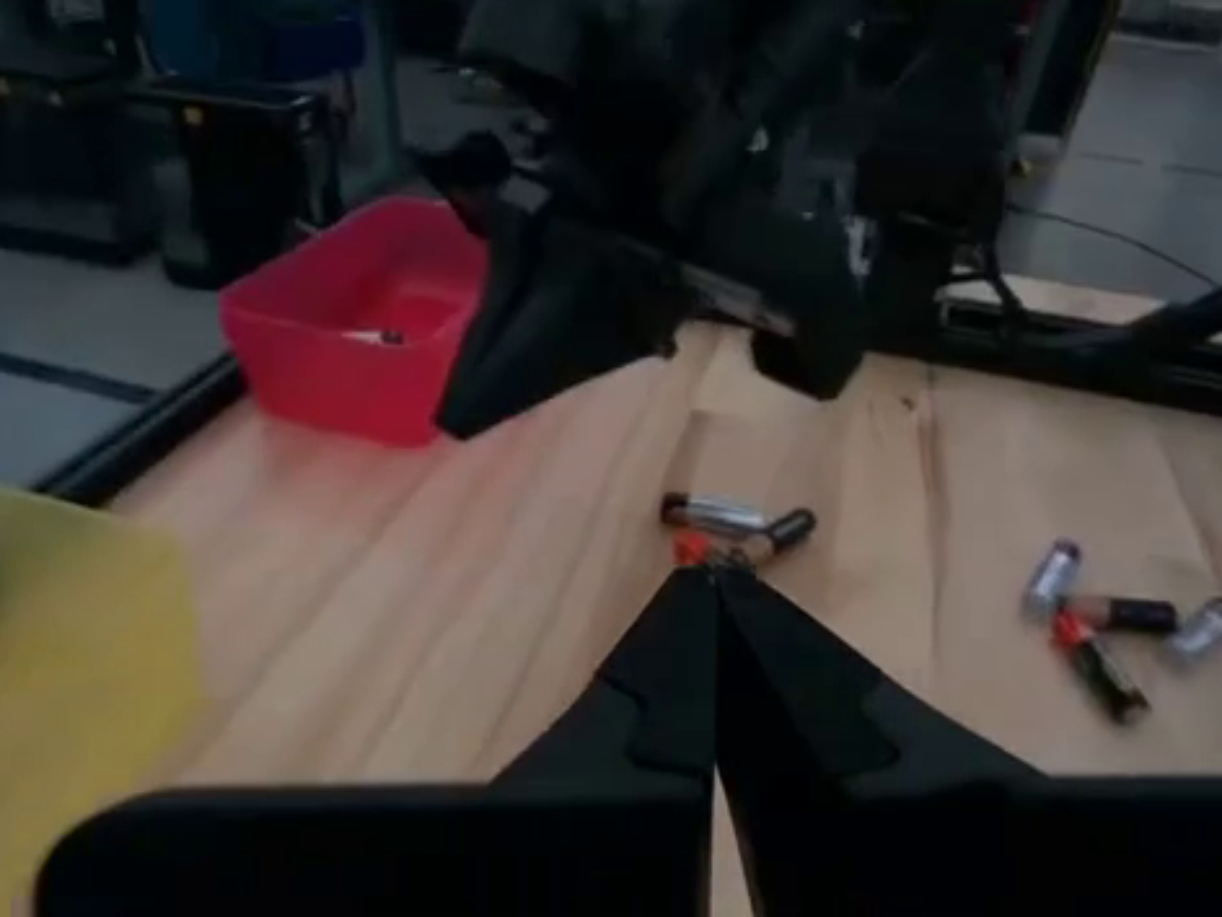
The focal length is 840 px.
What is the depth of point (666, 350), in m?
0.286
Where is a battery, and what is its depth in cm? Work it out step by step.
Location: (1124, 700)
Opposite edges: (1057, 618), (1137, 719)
Size in the image = sqrt((1137 - 1057)^2 + (719 - 618)^2) = 129 px
Actual size ≈ 5.0 cm
Distance = focal length * actual size / size in the image = 840 * 5.0 / 129 = 32.6 cm
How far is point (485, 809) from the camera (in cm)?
3.5
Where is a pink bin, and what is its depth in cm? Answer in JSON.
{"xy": [387, 273], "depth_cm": 56.8}
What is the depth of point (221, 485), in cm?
41.4
